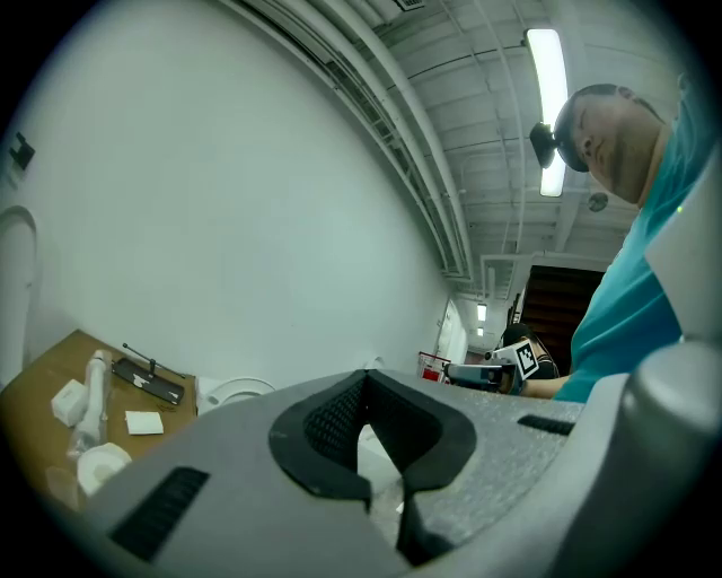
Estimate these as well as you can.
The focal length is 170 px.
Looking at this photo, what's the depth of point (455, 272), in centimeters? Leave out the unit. 256
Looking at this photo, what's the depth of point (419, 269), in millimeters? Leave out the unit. 2021
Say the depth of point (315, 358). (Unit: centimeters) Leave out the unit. 104
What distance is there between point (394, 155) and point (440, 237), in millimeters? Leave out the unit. 1187
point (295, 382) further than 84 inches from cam no
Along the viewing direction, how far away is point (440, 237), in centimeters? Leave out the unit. 201
